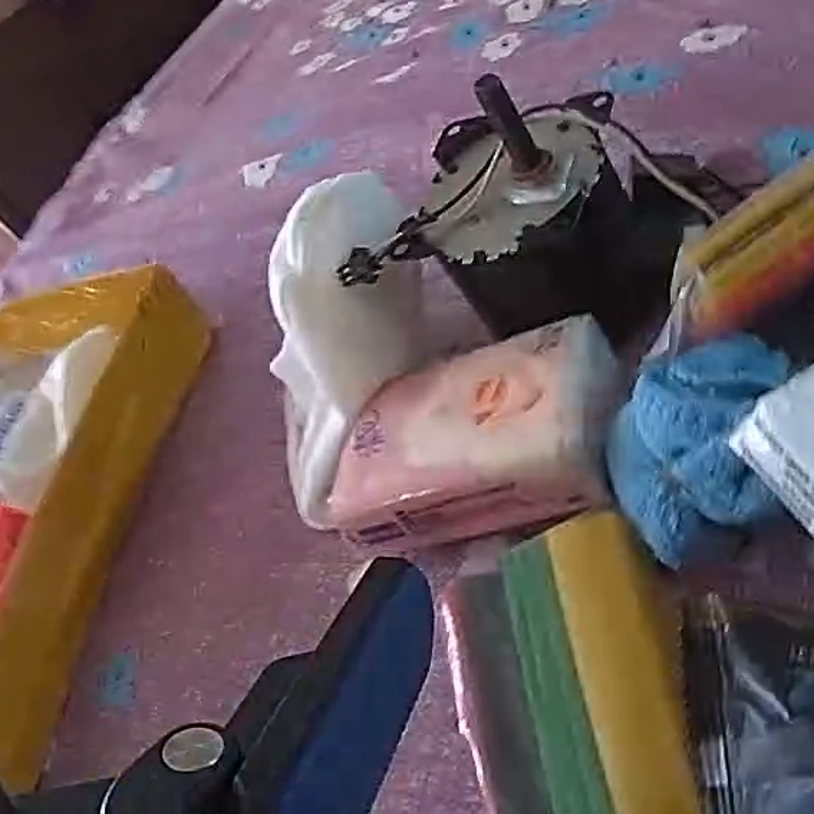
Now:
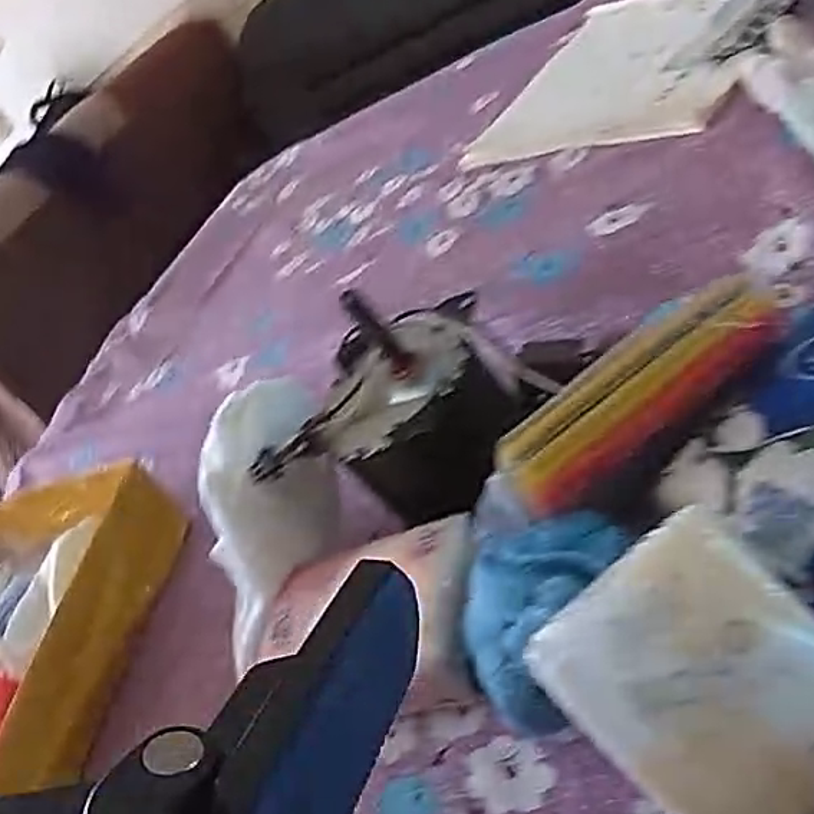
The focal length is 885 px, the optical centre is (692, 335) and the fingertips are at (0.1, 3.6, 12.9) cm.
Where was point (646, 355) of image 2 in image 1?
out of view
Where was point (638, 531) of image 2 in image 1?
[805, 358]
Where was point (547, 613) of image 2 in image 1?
[727, 433]
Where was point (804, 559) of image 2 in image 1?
out of view
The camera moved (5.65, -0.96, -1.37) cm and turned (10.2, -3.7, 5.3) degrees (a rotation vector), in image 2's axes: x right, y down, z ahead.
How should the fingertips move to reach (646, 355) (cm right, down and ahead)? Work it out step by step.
Same point in image 1: out of view, so can't triangulate
Depth by eye ≈ 22.6 cm
Right of the camera = (x − centre x) × depth ÷ focal length = (646 − 692) × 22.6 ÷ 885 = -1.2 cm
Down from the camera = (y − centre y) × depth ÷ focal length = (355 − 335) × 22.6 ÷ 885 = 0.5 cm
Offset = (right, down, depth) − fingertips = (-1.2, 0.5, 22.6) − (0.1, 3.6, 12.9) = (-1.3, -3.1, 9.7) cm
Between the fingers? no
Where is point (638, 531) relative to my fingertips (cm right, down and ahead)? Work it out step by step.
Same point in image 1: (805, 358)
Lens distortion: small
Without the rotation = (805, 358) rotated by (-10.2, 3.7, -5.3) degrees = (876, 505)
Parallax in x = 876 − 638 = 238 px
Pixels from centre = 876 − 692 = 184 px
Depth = (focal length × move right − pixels from centre × move ahead) ÷ parallax = (885 × 5.65 − 184 × (-1.37)) ÷ 238 = (5000.25 − (-252.08)) ÷ 238 = 5252.33 ÷ 238 = 22.1 cm
Right of the camera = (x − centre x) × depth ÷ focal length = (638 − 692) × 22.1 ÷ 885 = -1.3 cm
Down from the camera = (y − centre y) × depth ÷ focal length = (531 − 335) × 22.1 ÷ 885 = 4.9 cm
Offset = (right, down, depth) − fingertips = (-1.3, 4.9, 22.1) − (0.1, 3.6, 12.9) = (-1.4, 1.3, 9.2) cm
Between the fingers? no
